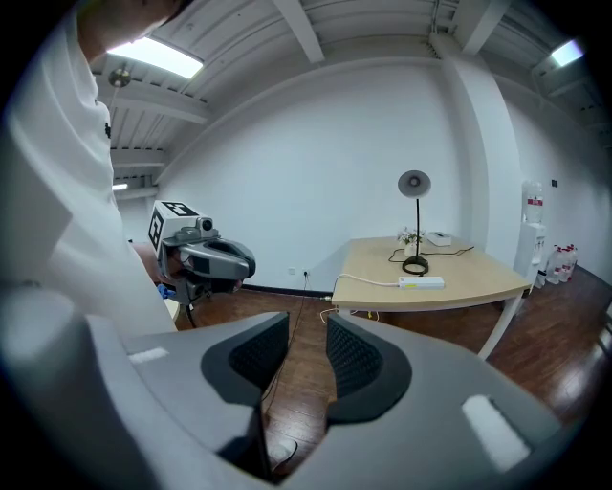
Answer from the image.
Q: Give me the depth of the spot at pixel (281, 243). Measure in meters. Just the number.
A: 1.7
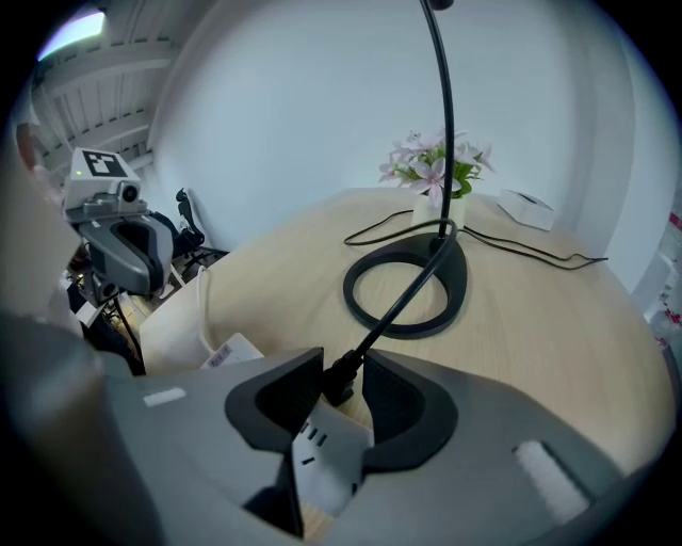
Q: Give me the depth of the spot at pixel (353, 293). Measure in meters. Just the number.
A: 0.2
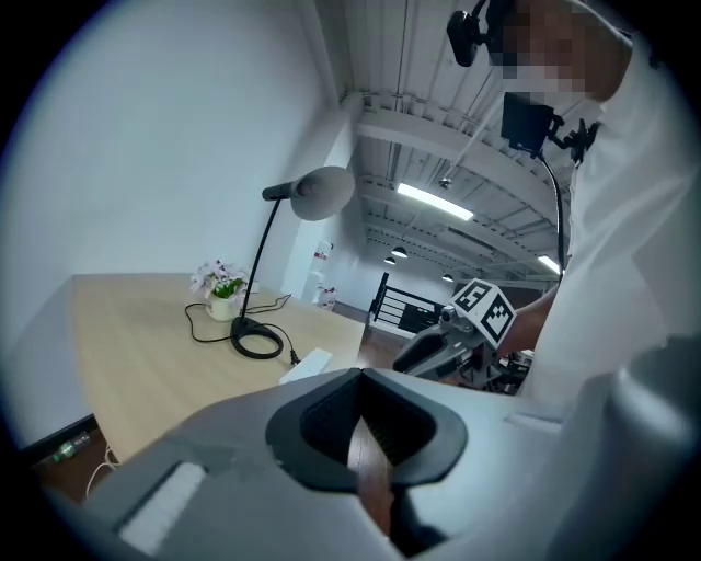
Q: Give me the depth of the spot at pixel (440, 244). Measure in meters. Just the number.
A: 4.0
